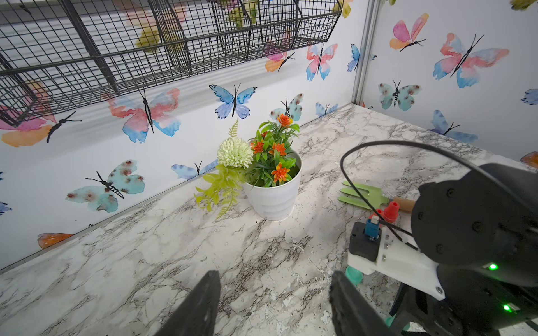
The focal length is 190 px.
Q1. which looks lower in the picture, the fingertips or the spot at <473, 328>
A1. the spot at <473, 328>

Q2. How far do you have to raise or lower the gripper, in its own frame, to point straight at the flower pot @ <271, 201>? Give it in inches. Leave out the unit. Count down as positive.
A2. 4.6

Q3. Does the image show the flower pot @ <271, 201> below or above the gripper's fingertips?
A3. above

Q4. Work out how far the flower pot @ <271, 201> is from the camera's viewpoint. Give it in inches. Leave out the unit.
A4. 13.8

